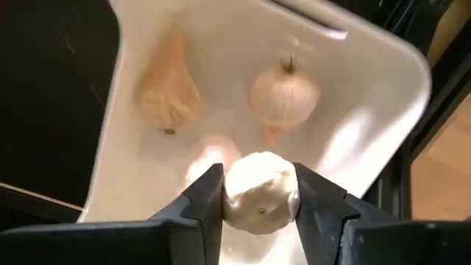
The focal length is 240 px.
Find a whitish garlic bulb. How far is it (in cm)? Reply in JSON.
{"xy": [283, 93], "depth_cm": 14.0}
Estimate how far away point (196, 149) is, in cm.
17.1
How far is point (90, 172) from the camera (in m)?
0.214
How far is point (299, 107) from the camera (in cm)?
14.2
